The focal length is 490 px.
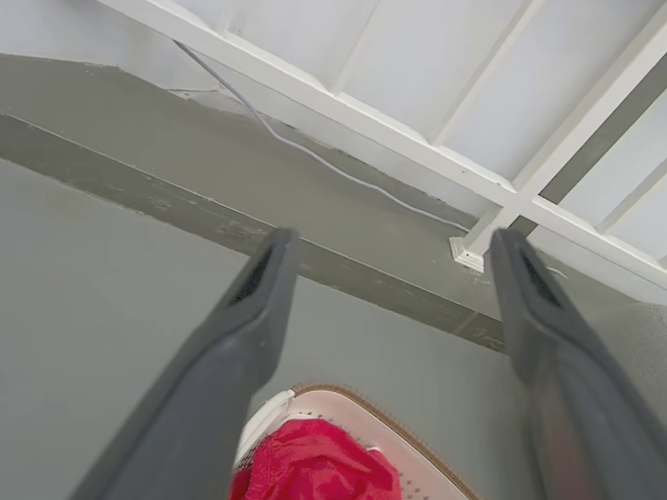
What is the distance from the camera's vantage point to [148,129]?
0.79 metres

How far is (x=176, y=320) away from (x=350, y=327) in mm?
271

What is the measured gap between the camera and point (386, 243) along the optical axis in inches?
34.64

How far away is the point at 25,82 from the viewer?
2.411 ft

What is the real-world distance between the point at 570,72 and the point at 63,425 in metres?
1.04

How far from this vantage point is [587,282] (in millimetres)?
1171

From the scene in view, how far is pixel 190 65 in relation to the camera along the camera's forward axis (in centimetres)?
89.8

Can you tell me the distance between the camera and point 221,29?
0.71 metres

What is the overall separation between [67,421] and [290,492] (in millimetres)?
247

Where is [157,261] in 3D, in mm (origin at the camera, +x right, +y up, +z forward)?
(-250, -15, 718)

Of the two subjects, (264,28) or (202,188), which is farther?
(264,28)

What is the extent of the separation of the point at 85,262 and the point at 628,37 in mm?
1052

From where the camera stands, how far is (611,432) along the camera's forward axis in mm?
61

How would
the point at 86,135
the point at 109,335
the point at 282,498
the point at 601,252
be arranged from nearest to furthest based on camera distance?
the point at 282,498, the point at 109,335, the point at 86,135, the point at 601,252

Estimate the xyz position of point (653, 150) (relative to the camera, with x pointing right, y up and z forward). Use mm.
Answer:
(699, 216, 984)

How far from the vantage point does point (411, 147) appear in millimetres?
801

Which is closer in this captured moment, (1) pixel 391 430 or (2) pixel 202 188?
(1) pixel 391 430

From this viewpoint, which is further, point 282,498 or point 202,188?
point 202,188

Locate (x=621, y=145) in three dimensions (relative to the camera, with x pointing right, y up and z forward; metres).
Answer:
(0.624, 0.227, 0.981)

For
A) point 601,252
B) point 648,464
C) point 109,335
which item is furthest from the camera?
point 601,252

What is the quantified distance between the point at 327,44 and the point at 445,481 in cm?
79.5

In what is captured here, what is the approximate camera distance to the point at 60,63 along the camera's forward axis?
2.642 ft

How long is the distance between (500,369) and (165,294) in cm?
60.0
